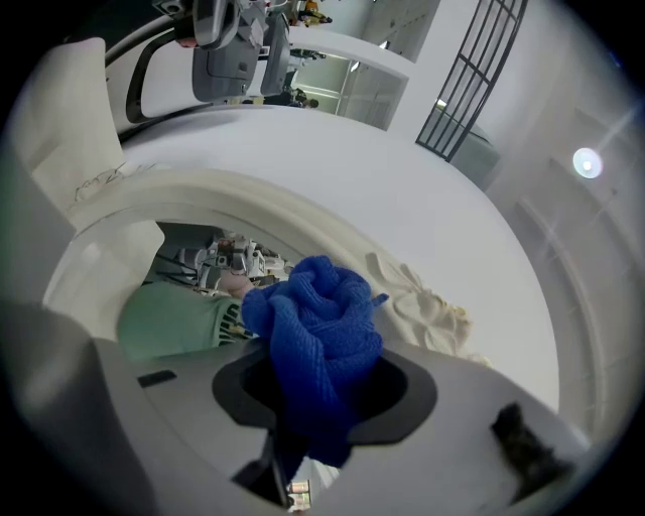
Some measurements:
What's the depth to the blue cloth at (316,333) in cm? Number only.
7.2

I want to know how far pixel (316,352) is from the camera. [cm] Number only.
6.2

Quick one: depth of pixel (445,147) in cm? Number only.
173.7

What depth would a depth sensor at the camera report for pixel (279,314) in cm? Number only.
7.5

